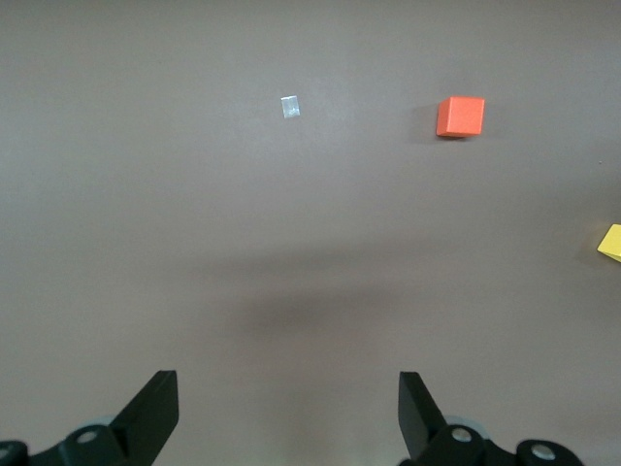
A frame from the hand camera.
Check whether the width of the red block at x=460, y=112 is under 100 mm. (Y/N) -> Y.
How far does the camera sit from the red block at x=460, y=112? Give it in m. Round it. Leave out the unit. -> 0.52
